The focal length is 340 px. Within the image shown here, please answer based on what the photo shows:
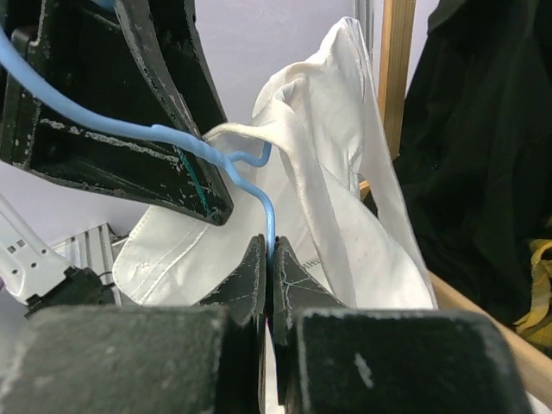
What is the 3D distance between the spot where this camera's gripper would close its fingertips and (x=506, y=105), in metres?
0.232

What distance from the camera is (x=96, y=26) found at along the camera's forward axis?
10.4cm

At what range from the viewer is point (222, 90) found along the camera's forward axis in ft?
2.418

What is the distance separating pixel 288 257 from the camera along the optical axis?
0.371 ft

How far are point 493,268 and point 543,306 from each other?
52mm

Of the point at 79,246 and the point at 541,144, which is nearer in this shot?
the point at 541,144

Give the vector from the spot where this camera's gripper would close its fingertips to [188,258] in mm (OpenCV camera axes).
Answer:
(-44, 9, 25)

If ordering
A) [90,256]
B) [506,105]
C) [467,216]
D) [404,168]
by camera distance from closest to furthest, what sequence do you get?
[506,105]
[467,216]
[404,168]
[90,256]

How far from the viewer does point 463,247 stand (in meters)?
0.417

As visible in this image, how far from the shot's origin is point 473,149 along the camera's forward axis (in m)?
0.323

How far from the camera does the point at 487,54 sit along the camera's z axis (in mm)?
295

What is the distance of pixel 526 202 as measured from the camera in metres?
0.293

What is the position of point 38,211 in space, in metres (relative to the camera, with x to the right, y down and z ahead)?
(-0.486, 0.007, 0.682)

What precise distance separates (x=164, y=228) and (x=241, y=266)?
0.075m

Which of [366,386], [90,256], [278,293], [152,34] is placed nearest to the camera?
[366,386]

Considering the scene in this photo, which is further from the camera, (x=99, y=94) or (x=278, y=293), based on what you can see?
(x=99, y=94)

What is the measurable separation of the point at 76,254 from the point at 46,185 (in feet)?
0.498

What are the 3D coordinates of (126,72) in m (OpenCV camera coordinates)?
(-0.050, -0.046, 0.113)

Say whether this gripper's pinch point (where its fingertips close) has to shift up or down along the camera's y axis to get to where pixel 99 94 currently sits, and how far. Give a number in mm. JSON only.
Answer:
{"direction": "up", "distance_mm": 57}

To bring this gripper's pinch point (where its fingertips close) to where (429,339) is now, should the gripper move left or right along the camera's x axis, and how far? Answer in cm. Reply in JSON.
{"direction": "right", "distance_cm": 1.7}

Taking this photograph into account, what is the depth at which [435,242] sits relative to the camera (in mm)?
465

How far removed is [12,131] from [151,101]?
0.046m

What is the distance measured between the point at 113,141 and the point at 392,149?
0.530 meters

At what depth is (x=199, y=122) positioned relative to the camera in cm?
17.2

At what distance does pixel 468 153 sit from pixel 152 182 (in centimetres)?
31.4

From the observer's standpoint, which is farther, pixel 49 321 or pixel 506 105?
pixel 506 105

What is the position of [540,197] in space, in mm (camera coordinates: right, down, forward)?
(236, -9, 297)
